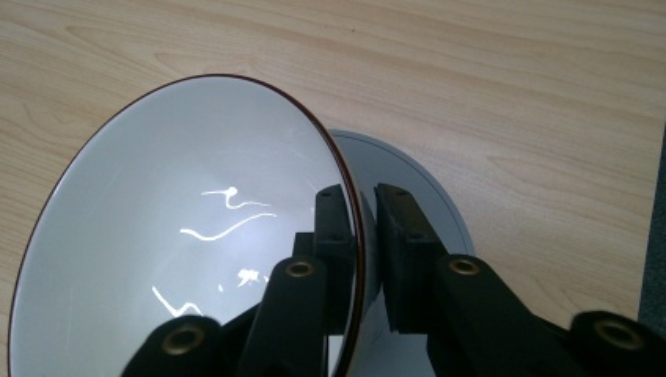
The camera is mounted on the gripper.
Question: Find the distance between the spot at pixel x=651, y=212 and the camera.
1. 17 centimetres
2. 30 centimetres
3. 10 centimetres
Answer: 1. 17 centimetres

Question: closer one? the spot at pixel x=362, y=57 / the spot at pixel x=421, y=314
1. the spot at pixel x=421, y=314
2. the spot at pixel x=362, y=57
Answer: 1. the spot at pixel x=421, y=314

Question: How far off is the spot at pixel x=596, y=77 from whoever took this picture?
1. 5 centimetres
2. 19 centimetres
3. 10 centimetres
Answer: 2. 19 centimetres

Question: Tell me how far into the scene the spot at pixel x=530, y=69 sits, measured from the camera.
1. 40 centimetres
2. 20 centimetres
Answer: 2. 20 centimetres

